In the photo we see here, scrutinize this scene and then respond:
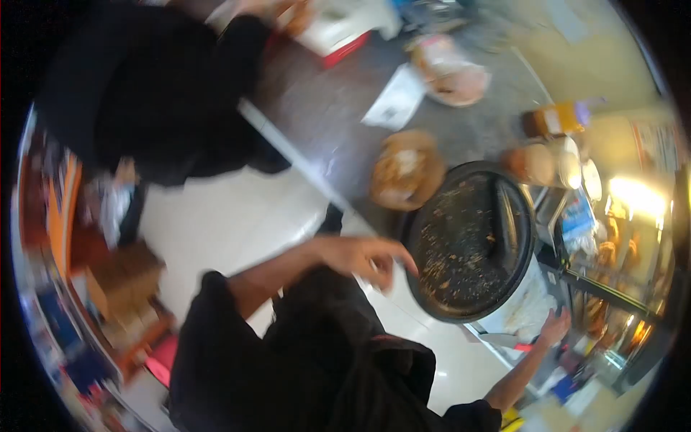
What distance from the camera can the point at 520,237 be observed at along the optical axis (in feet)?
1.480

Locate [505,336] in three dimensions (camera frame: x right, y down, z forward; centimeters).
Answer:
(56.2, 43.0, 58.0)

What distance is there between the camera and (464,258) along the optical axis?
45.7 centimetres

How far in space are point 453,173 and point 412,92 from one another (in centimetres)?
19.6

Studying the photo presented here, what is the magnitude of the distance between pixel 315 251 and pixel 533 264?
71.6cm

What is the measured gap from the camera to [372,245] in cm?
29.4

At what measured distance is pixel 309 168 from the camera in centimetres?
44.6

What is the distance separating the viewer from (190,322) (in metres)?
0.232

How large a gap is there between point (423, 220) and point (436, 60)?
36.3 centimetres

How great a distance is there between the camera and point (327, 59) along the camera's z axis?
40.2 centimetres

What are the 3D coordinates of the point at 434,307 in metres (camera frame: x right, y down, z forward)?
(0.182, 0.196, 0.439)

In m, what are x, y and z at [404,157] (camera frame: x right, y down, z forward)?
(0.100, -0.116, 0.401)

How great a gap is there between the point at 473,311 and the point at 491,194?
0.956ft

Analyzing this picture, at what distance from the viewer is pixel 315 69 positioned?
1.332 ft

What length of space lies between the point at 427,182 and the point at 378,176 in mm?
98

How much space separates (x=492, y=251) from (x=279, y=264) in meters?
0.470

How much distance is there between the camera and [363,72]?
42.0cm

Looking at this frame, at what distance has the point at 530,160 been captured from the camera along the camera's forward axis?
1.180ft
